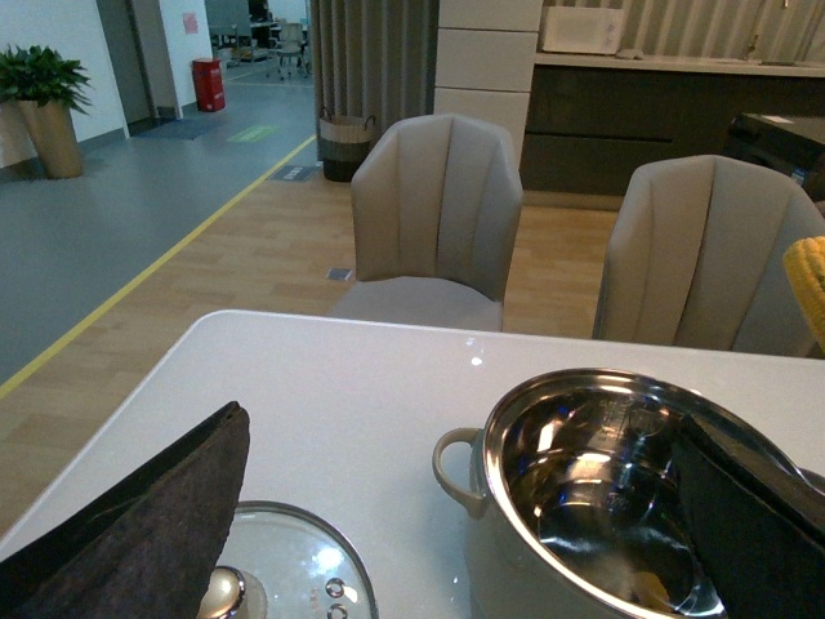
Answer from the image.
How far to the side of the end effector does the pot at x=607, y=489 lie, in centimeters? right 17.0 cm
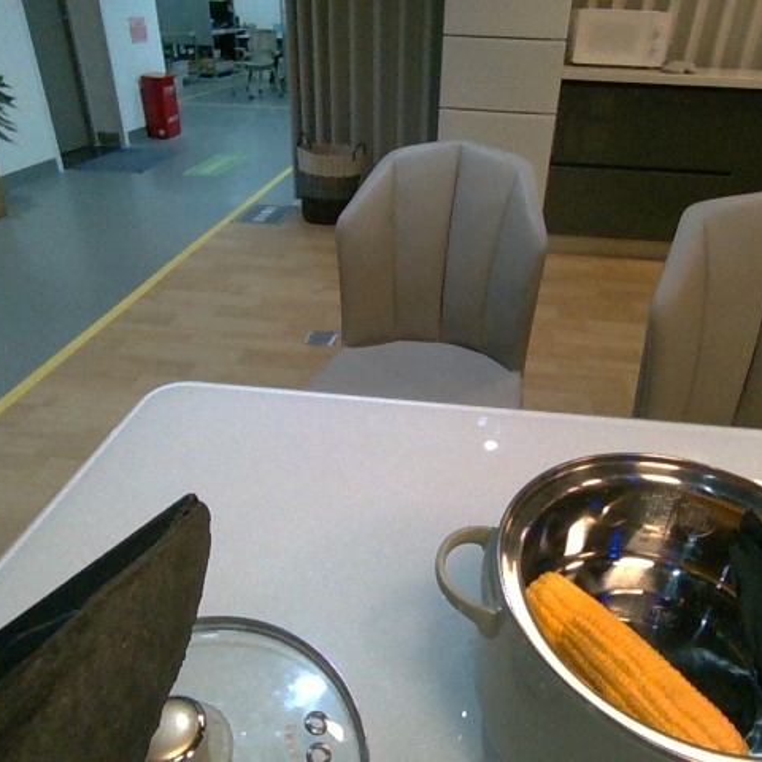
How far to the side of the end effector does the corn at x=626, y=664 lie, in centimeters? right 10.9 cm
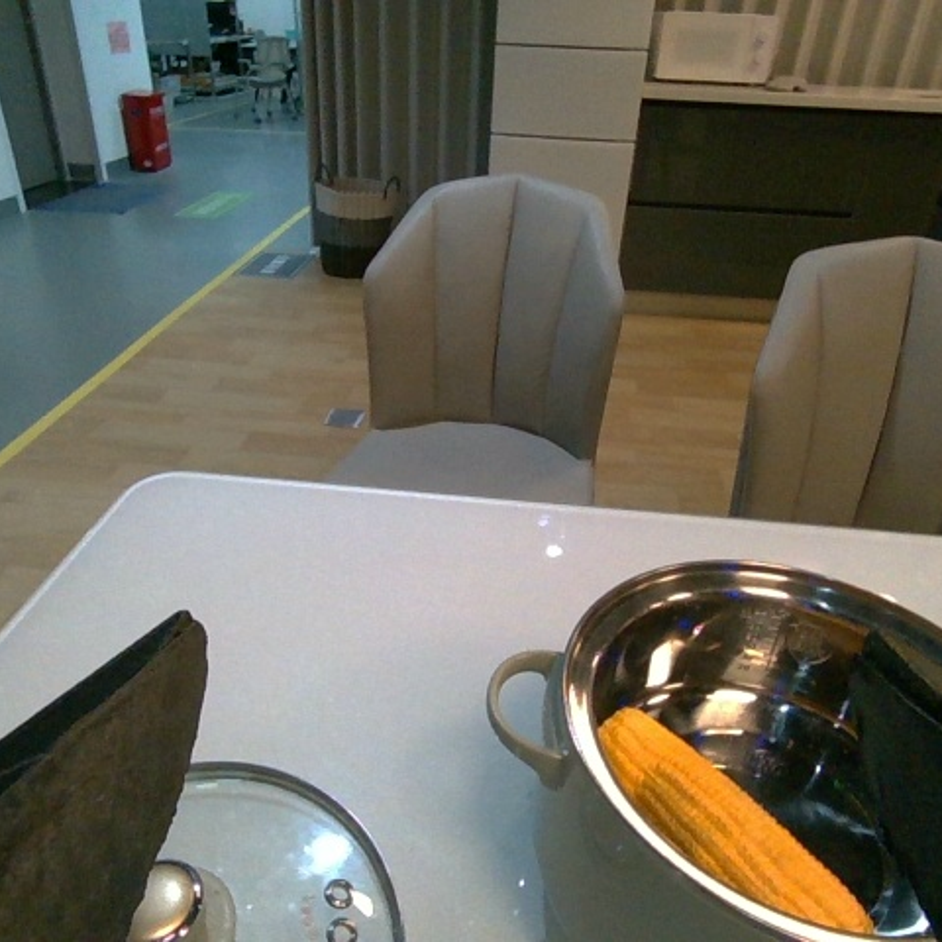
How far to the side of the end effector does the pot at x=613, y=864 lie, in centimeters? right 6.2 cm
